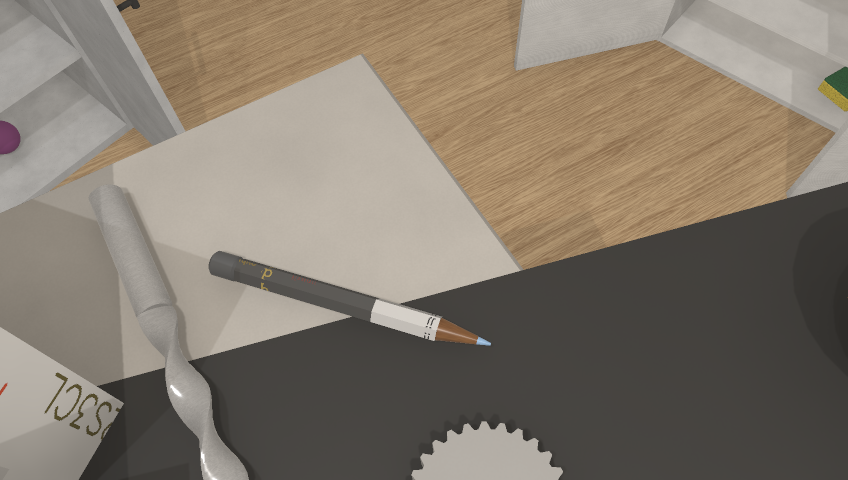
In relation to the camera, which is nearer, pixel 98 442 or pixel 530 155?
pixel 98 442

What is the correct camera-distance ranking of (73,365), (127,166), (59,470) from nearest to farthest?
(59,470) → (73,365) → (127,166)

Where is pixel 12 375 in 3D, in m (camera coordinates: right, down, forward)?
(-0.101, 0.033, 0.160)

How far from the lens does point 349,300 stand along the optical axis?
0.714 ft

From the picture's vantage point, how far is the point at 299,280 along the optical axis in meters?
0.222

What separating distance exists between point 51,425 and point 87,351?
0.044 metres

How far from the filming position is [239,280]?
0.226 metres

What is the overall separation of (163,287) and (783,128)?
4.542 ft

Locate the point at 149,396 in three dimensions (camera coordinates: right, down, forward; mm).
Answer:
(-89, 51, 212)

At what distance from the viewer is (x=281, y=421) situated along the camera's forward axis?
0.679 feet

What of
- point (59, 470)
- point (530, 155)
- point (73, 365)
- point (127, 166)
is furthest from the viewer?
point (530, 155)

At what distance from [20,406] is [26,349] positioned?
16 mm

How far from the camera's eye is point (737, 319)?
21.9 centimetres

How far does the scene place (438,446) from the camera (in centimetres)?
19.2

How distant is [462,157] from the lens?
1303 millimetres

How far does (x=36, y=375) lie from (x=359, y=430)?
91 mm

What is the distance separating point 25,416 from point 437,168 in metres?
0.156

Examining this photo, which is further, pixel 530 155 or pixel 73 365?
pixel 530 155

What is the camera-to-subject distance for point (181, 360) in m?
0.209

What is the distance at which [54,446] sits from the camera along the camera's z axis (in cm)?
18.4

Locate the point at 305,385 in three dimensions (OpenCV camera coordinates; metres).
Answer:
(-0.039, 0.047, 0.212)

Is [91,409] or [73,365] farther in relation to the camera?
[73,365]

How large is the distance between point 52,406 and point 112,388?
0.036 m
